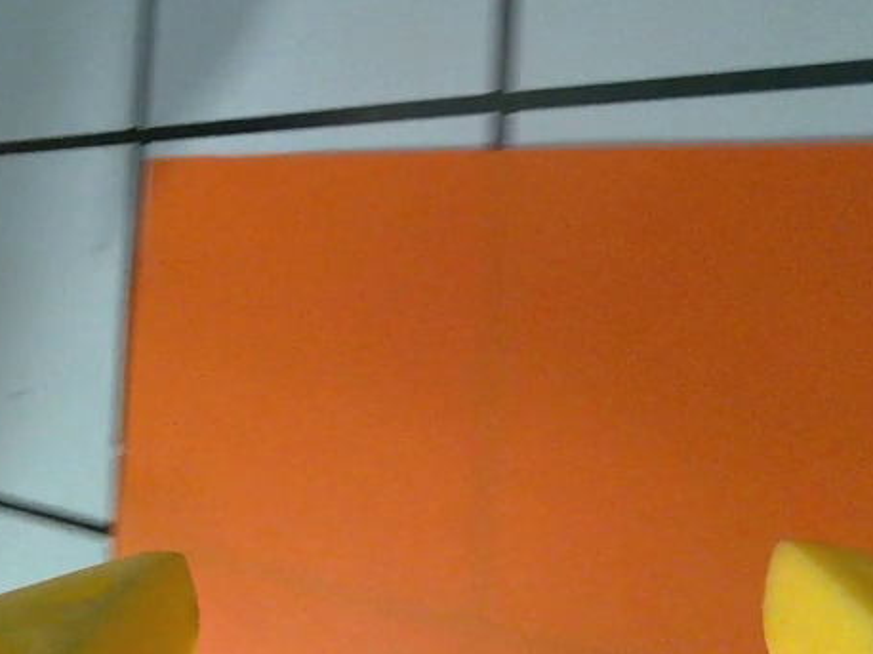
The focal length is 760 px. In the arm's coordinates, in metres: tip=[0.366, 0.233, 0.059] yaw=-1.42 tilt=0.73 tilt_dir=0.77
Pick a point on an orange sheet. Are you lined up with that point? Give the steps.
Orange sheet: at (487, 418)
Where the gripper would land if lowered vertically: (593, 527)
Gap right in the image ≈ -0.019 m
Gap up in the image ≈ 0.019 m
Image right, in the arm's axes = (cos(yaw), sin(yaw)) = (cos(-1.42), sin(-1.42)) = (0.150, -0.989)
Image up, in the arm's axes = (-sin(yaw), cos(yaw)) = (0.989, 0.150)
Move = gap right × image right + gap up × image up = -0.019 × (0.150, -0.989) + 0.019 × (0.989, 0.150) = (0.016, 0.022) m
New position = tip + move = (0.366, 0.233) + (0.016, 0.022) = (0.382, 0.255) m
Distance to move = √(0.016² + 0.022²) = 0.027 m
Lined up (within 0.02 m)? 0.027 ≥ 0.02, so no
